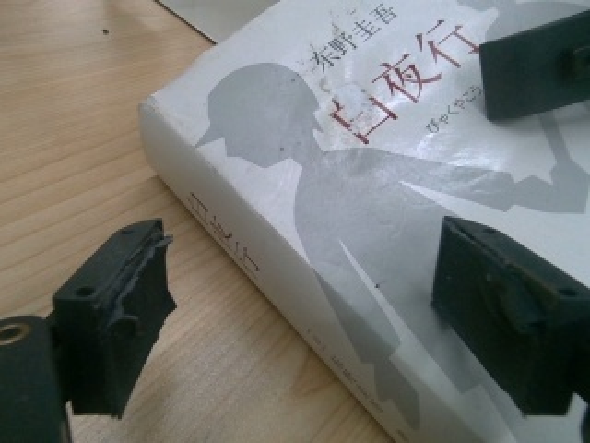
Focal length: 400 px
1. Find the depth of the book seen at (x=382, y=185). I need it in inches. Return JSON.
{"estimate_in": 4.6}
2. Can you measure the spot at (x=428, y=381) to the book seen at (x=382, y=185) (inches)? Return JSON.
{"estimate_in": 2.1}
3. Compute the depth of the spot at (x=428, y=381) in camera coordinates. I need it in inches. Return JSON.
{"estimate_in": 3.6}
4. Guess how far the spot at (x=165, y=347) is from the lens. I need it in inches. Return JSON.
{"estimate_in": 5.0}
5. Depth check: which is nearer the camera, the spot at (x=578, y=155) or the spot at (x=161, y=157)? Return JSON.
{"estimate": "spot at (x=578, y=155)"}
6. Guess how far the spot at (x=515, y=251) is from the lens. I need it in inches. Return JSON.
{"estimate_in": 3.2}
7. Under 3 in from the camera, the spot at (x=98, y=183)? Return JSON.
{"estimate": false}
